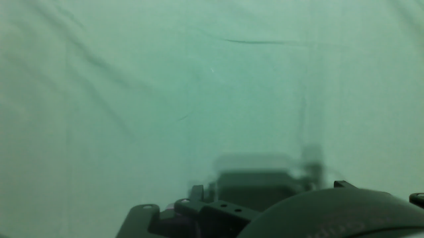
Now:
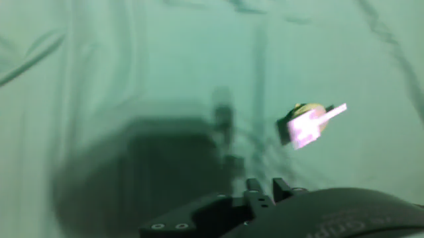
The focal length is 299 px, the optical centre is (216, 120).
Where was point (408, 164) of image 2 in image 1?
out of view
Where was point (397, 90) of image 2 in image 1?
out of view
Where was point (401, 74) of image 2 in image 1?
out of view
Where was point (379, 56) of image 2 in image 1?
out of view
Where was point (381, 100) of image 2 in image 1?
out of view
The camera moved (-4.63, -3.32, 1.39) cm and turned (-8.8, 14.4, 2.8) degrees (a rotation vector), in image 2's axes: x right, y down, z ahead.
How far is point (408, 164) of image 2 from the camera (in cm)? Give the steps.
In image 1: out of view, so can't triangulate
Estimated depth ≈ 51.2 cm
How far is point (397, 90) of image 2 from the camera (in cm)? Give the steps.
In image 1: out of view, so can't triangulate
Estimated depth ≈ 48.1 cm
